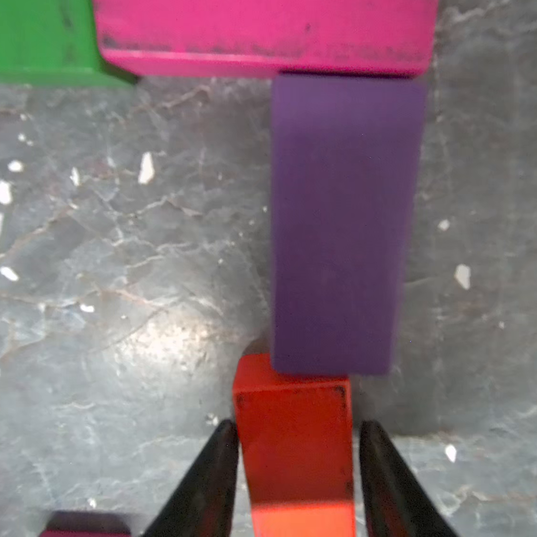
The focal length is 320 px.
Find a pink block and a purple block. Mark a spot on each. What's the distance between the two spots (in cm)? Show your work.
Pink block: pixel (259, 14), depth ≈ 5.6 cm
Purple block: pixel (338, 223), depth ≈ 6.6 cm
Offset across the image ≈ 3.6 cm
Depth offset = 6.6 - 5.6 = 1.0 cm
Distance = sqrt(offset across the image^2 + depth offset^2) = sqrt(3.6^2 + 1.0^2) = 3.7 cm
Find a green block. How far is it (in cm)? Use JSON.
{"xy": [12, 18], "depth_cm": 5.6}
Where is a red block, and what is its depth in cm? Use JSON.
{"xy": [293, 450], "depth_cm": 8.3}
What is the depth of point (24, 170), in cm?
7.7
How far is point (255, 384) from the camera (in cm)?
8.0
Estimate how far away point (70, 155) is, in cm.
7.6
